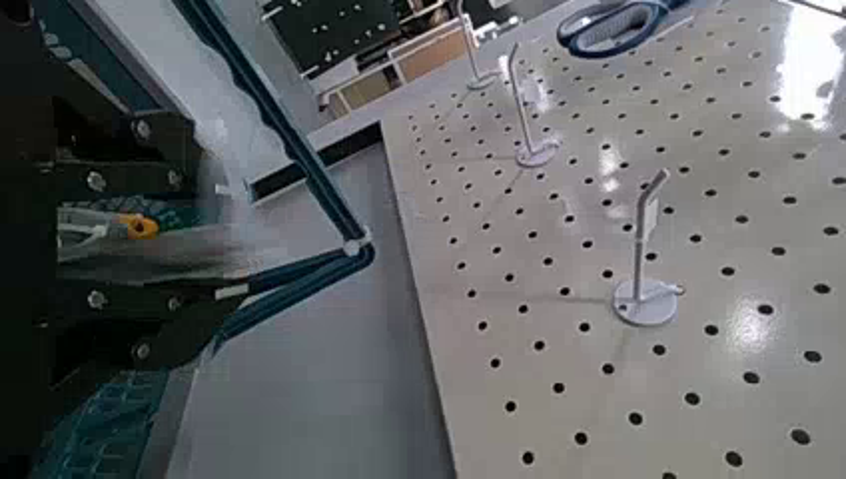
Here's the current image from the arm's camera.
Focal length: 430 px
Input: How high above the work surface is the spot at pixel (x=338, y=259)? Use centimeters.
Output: 8.7cm.
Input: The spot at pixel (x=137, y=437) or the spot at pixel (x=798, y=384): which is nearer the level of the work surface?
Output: The spot at pixel (x=798, y=384).
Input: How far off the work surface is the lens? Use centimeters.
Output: 24.2cm.
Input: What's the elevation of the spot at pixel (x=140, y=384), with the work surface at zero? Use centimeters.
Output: 8.8cm.
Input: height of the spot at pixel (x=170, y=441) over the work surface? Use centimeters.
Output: 9.0cm.
